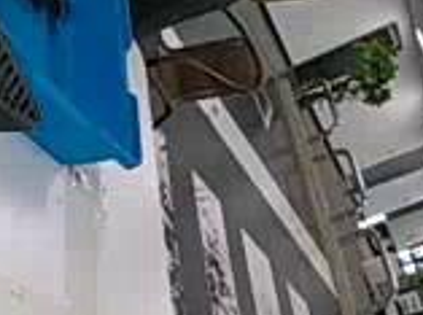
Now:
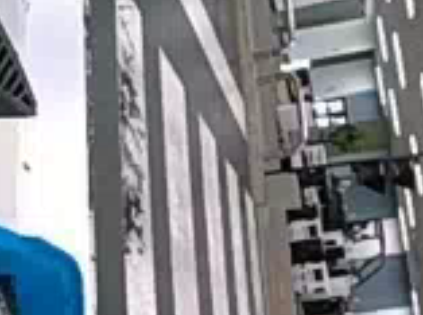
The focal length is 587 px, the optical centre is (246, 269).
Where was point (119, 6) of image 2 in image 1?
[199, 198]
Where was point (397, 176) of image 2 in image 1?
out of view
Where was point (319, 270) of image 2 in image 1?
out of view
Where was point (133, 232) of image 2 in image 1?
out of view
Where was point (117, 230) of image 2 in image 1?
out of view
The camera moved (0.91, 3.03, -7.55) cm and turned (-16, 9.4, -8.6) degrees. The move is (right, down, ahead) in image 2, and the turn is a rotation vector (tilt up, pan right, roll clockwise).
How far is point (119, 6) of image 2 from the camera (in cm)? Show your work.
Match in image 1: (199, 198)
Lens distortion: small
With the camera's turn undone = (199, 198) rotated by (16, -9.4, 8.6) degrees = (117, 2)
Parallax in y = 2 - 6 = -4 px, too small to triangulate
Depth ≈ 322.8 cm
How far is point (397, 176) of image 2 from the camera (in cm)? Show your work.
Match in image 1: out of view, so can't triangulate
Depth ≈ 711.6 cm
